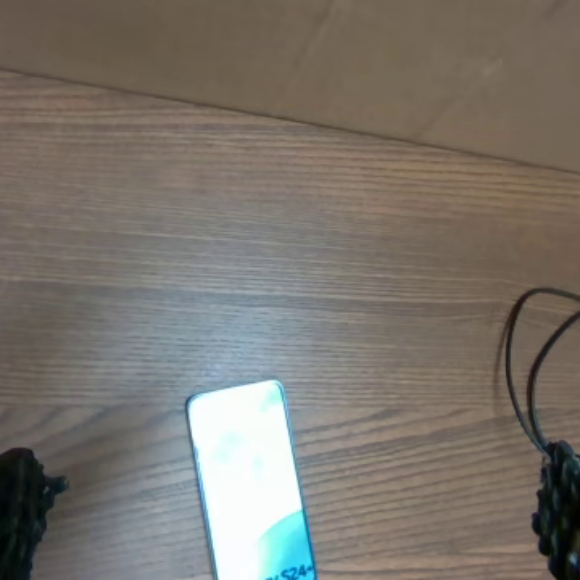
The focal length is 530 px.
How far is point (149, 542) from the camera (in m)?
0.372
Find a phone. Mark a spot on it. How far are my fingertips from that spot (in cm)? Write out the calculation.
Where the fingertips would meet: pixel (292, 476), depth ~ 9.5 cm
Phone: pixel (258, 532), depth ~ 38.9 cm
Forward = object depth - fingertip depth = 38.9 - 9.5 = 29.4 cm
Right of the fingertips ~ -2.8 cm
Down from the fingertips ~ 14.6 cm
Total distance = sqrt(forward**2 + right**2 + down**2) = sqrt(29.4**2 + (-2.8)**2 + 14.6**2) = 32.9 cm
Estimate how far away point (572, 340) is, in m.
0.534
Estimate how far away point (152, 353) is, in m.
0.398
